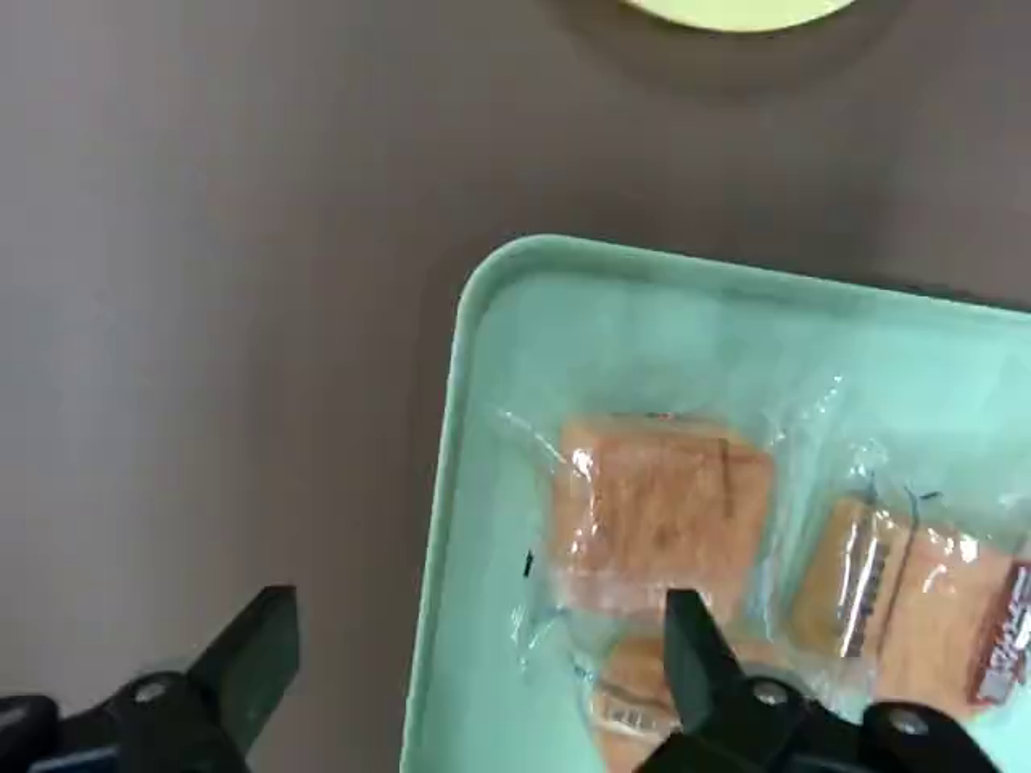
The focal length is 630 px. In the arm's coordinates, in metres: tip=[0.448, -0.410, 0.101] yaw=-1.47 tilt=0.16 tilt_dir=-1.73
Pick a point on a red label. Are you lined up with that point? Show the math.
Red label: pixel (1001, 667)
Where the gripper would land: (464, 479)
Offset right in the picture: about 0.211 m
Offset up in the picture: about -0.074 m
Picture right, in the arm's axes = (cos(yaw), sin(yaw)) = (cos(-1.47), sin(-1.47)) = (0.101, -0.995)
Picture up, in the arm's axes = (-sin(yaw), cos(yaw)) = (0.995, 0.101)
Move = offset right * picture right + offset up * picture up = 0.211 * (0.101, -0.995) + (-0.074) * (0.995, 0.101) = (-0.052, -0.217) m
Target = tip + move = (0.448, -0.410) + (-0.052, -0.217) = (0.396, -0.627) m
Distance to move = sqrt((-0.052)^2 + (-0.217)^2) = 0.223 m
Lined up (within 0.02 m)? 0.223 >= 0.02, so no
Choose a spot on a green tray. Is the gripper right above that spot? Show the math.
Green tray: pixel (556, 310)
Where the gripper would land: (464, 479)
Offset right in the picture: about 0.038 m
Offset up in the picture: about 0.069 m
Picture right, in the arm's axes = (cos(yaw), sin(yaw)) = (cos(-1.47), sin(-1.47)) = (0.101, -0.995)
Picture up, in the arm's axes = (-sin(yaw), cos(yaw)) = (0.995, 0.101)
Move = offset right * picture right + offset up * picture up = 0.038 * (0.101, -0.995) + 0.069 * (0.995, 0.101) = (0.072, -0.031) m
Target = tip + move = (0.448, -0.410) + (0.072, -0.031) = (0.520, -0.441) m
Distance to move = sqrt(0.072^2 + (-0.031)^2) = 0.078 m
Lined up (within 0.02 m)? 0.078 >= 0.02, so no
